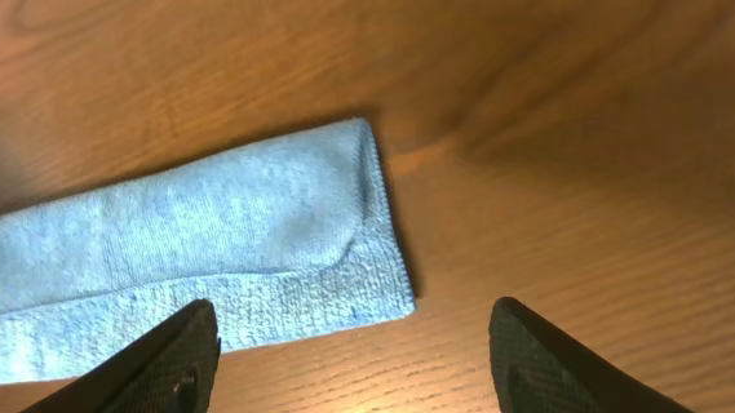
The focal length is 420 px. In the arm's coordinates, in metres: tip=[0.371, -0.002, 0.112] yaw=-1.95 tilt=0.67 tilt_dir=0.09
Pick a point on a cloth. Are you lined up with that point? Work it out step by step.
Cloth: at (252, 230)
Where the gripper would land if lowered vertically: (430, 287)
Gap right in the picture ≈ -0.094 m
Gap up in the picture ≈ 0.028 m
Picture right, in the arm's axes = (cos(yaw), sin(yaw)) = (cos(-1.95), sin(-1.95)) = (-0.370, -0.929)
Picture up, in the arm's axes = (-sin(yaw), cos(yaw)) = (0.929, -0.370)
Move = gap right × picture right + gap up × picture up = -0.094 × (-0.370, -0.929) + 0.028 × (0.929, -0.370) = (0.061, 0.077) m
Target = tip + move = (0.371, -0.002) + (0.061, 0.077) = (0.432, 0.075) m
Distance to move = √(0.061² + 0.077²) = 0.098 m
Lined up (within 0.02 m)? 0.098 ≥ 0.02, so no
